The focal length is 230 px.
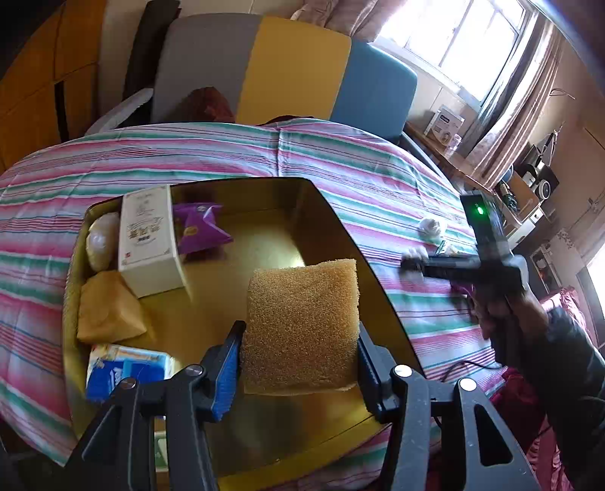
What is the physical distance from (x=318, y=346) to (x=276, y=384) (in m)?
0.03

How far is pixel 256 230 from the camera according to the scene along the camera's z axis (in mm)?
275

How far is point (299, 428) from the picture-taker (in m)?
0.16

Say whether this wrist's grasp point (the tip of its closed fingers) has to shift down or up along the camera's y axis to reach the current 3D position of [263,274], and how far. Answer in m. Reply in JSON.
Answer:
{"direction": "up", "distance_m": 0.029}

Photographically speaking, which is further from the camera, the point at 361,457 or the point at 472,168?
the point at 472,168

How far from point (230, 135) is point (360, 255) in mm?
359

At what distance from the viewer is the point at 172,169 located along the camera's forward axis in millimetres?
305

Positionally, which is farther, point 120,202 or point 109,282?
point 120,202

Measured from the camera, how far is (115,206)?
0.19 m

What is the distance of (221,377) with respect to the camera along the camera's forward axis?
2.89 inches

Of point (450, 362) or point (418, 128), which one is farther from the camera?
point (418, 128)

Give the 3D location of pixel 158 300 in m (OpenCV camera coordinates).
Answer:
(-0.132, 0.035, 0.191)

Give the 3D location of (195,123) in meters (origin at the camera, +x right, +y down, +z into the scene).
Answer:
(-0.212, -0.292, 0.385)

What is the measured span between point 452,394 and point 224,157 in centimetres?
41.1

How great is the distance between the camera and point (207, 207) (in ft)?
0.74

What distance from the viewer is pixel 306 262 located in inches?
10.42

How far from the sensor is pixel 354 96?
30.11 inches

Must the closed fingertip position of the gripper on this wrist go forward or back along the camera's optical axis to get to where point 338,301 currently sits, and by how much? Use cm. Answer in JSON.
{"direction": "back", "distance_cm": 2.3}

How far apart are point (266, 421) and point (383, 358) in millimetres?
135

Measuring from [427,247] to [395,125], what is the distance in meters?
0.82

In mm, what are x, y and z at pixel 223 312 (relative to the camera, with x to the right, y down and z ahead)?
(-69, 45, 206)

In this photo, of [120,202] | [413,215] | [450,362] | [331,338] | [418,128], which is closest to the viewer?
[331,338]

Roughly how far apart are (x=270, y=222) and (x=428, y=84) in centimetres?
146.2

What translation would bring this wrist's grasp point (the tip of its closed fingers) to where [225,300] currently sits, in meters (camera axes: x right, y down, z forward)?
(-0.069, 0.000, 0.084)

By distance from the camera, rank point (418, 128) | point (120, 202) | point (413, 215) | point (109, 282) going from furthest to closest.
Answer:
1. point (418, 128)
2. point (413, 215)
3. point (120, 202)
4. point (109, 282)

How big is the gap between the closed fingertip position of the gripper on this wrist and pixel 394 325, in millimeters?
110

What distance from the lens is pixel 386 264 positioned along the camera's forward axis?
313mm
